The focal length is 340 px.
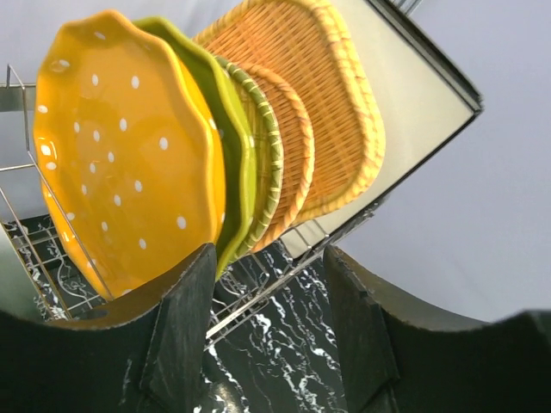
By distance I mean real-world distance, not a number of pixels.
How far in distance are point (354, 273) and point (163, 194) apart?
0.148 meters

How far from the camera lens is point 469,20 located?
580 mm

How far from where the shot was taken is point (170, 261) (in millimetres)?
224

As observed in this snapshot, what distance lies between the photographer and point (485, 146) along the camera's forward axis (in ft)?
1.996

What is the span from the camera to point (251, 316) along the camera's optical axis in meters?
0.676

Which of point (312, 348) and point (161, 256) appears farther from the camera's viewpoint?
point (312, 348)

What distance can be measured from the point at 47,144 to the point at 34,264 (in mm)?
357

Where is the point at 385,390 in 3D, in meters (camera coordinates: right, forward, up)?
(0.023, 0.072, -0.039)

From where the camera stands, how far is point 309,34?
0.902 ft

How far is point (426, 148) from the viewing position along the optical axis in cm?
27.8

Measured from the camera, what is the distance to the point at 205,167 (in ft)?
0.618

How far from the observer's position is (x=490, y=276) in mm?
651

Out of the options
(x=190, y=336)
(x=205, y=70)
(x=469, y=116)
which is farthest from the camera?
(x=469, y=116)

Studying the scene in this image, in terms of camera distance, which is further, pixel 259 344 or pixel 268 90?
pixel 259 344

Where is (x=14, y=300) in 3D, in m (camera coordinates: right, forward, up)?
(-0.117, 0.148, -0.041)

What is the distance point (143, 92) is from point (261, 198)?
104 mm

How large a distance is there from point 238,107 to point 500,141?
22.79 inches

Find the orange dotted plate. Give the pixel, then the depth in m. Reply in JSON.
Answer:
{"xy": [129, 164], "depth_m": 0.227}
